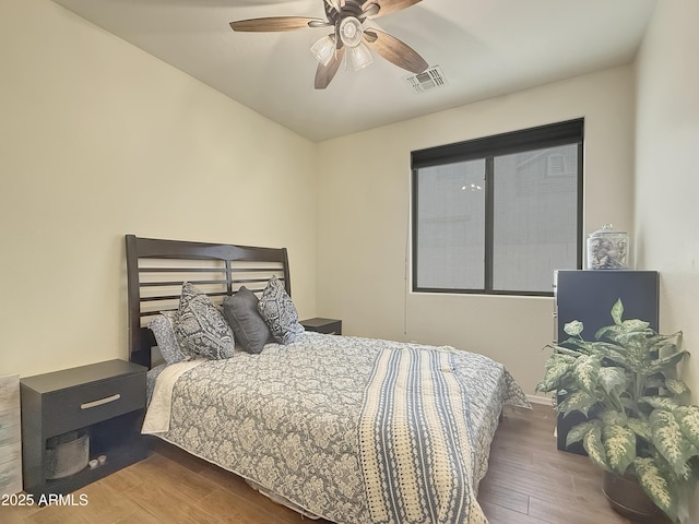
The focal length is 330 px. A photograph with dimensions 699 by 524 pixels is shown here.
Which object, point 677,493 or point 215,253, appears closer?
point 677,493

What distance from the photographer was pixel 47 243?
2.09 meters

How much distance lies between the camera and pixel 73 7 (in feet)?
7.02

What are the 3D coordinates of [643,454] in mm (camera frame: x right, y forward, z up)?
(1482, 1687, -971)

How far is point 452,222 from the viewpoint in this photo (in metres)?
3.61

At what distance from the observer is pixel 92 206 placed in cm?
230

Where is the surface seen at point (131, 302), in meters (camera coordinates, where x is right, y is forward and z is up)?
(-1.56, 2.40, -0.29)

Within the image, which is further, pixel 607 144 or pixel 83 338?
pixel 607 144

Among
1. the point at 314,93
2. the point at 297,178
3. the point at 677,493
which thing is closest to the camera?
the point at 677,493

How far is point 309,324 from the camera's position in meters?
3.70

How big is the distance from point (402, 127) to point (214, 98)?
6.35 ft

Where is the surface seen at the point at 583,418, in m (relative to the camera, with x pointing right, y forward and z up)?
(1.53, 2.18, -1.02)

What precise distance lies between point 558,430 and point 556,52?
2.74 metres

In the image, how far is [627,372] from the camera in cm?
179

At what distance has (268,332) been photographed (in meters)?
2.80

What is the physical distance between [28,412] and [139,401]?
512 mm

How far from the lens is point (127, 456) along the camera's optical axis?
6.82ft

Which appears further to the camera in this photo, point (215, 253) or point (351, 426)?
point (215, 253)

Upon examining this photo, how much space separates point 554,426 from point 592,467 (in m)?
0.55

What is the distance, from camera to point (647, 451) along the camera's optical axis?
1.64 meters

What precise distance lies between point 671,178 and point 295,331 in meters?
2.74

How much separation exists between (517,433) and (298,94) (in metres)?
3.39

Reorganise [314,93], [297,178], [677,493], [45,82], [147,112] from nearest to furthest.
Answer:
[677,493]
[45,82]
[147,112]
[314,93]
[297,178]
